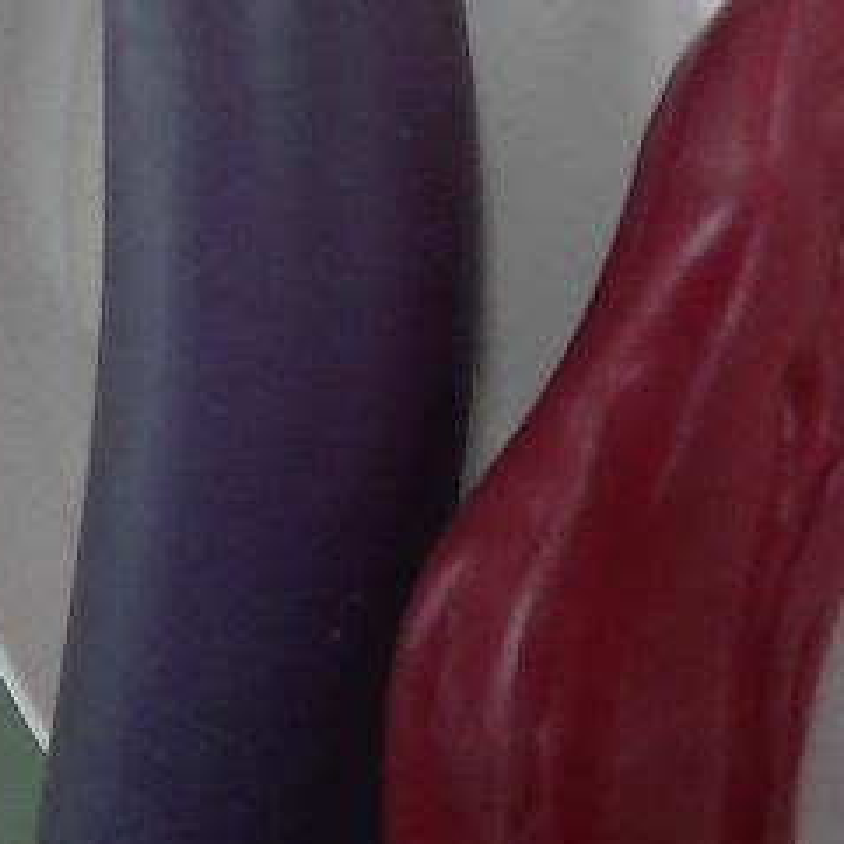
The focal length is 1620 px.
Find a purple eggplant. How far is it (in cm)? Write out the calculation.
Pixel: (285, 348)
Opposite edges: (98, 340), (467, 373)
Span in pixels = sqrt((467 - 98)^2 + (373 - 340)^2) = 370 px
Actual span: about 3.9 cm
Distance from the camera = focal length * actual span / span in pixels = 1620 * 3.9 / 370 = 17.1 cm
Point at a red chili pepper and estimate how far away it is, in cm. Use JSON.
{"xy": [614, 642], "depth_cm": 14.1}
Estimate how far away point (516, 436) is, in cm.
15.1
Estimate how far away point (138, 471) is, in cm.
16.7
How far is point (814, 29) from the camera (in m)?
0.15
